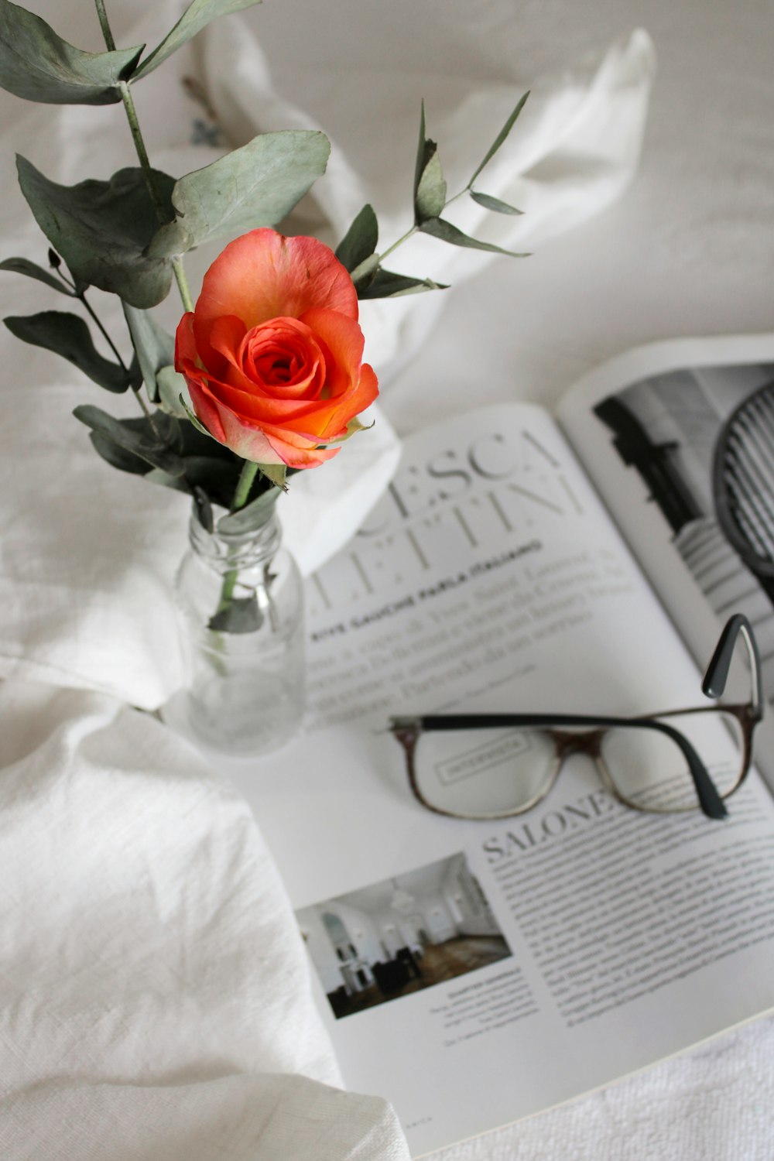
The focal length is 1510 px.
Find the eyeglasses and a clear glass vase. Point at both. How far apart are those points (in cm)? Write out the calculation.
Eyeglasses: at (615, 749), depth ≈ 57.3 cm
Clear glass vase: at (241, 640), depth ≈ 53.7 cm
Gap in the image plane ≈ 14.5 cm
Depth gap = 57.3 - 53.7 = 3.6 cm
Total distance = √(gap in the image plane² + depth gap²) = √(14.5² + 3.6²) = 14.9 cm
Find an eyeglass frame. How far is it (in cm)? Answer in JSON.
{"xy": [604, 724], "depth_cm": 57.3}
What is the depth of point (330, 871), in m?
0.55
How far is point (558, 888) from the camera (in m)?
0.55
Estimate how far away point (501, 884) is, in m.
0.55
